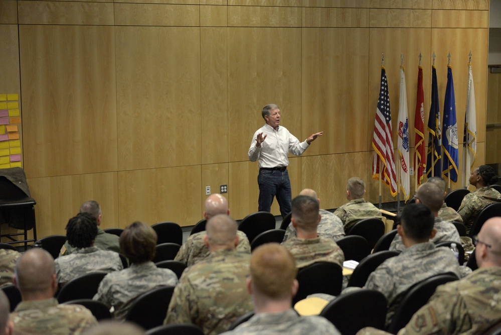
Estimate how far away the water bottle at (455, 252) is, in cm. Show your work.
Edge pixels: (452, 242), (458, 259)
Real span ≈ 12.9 cm
Apparent span = √((458 - 452)² + (259 - 242)²) = 18 px
Focal length ≈ 570 px
Distance = focal length × real span / apparent span = 570 × 12.9 / 18 = 408.5 cm
